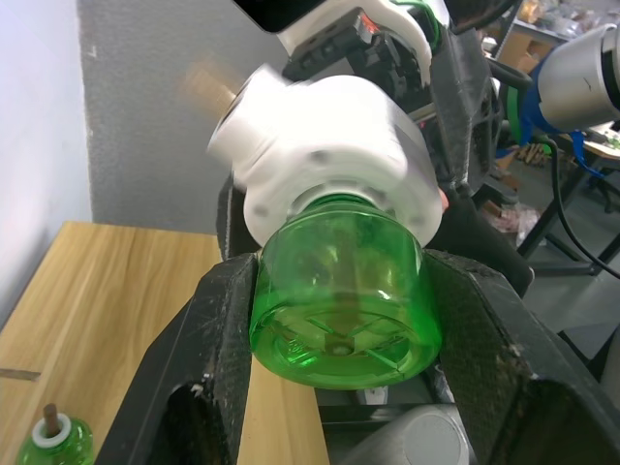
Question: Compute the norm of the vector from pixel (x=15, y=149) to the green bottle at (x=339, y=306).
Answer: ~16.8 in

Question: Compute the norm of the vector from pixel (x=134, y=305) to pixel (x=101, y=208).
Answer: ~15.6 in

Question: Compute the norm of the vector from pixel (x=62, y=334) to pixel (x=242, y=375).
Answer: ~15.4 in

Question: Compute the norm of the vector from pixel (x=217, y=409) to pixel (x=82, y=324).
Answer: ~16.2 in

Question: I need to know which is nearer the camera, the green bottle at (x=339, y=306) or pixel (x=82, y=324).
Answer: the green bottle at (x=339, y=306)

